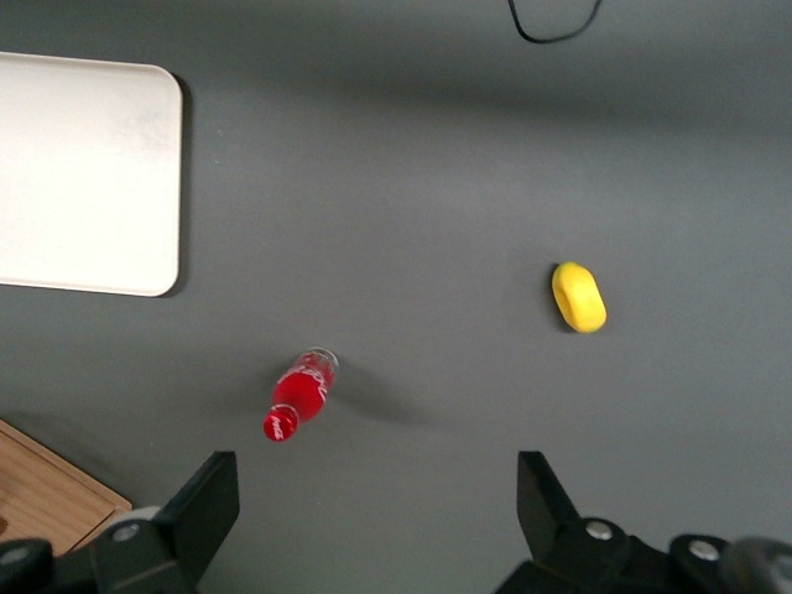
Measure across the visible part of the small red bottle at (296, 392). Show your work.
Real span ≈ 5.2 cm
Opposite edges: (280, 378), (319, 411)
Apparent span = √((319 − 280)² + (411 − 378)²) = 51 px
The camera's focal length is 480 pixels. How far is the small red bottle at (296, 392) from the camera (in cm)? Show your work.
Distance from the camera = focal length × real span / apparent span = 480 × 5.2 / 51 = 48.9 cm
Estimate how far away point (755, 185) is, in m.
0.57
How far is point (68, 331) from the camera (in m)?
0.60
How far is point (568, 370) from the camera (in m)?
0.60
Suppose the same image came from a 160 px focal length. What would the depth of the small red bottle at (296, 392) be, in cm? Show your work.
Distance from the camera = focal length × real span / apparent span = 160 × 5.2 / 51 = 16.3 cm
